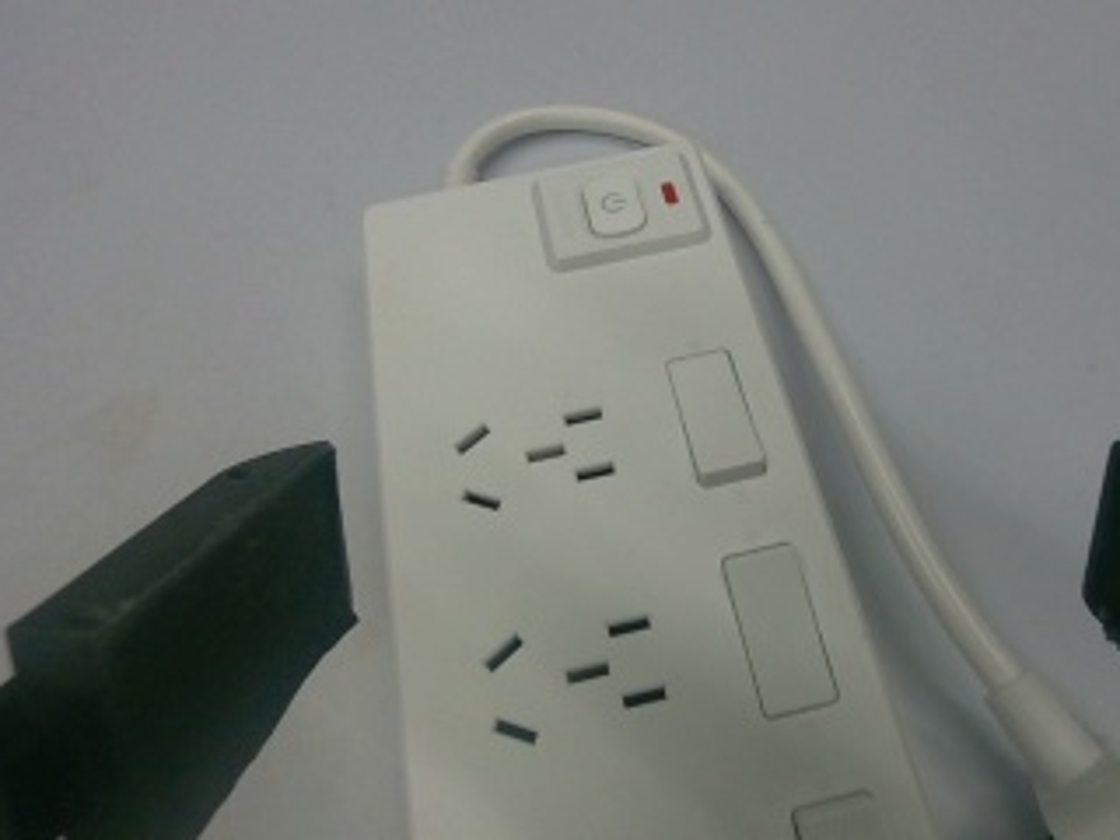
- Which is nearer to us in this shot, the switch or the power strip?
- The power strip
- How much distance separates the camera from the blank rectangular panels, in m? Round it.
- 0.16 m
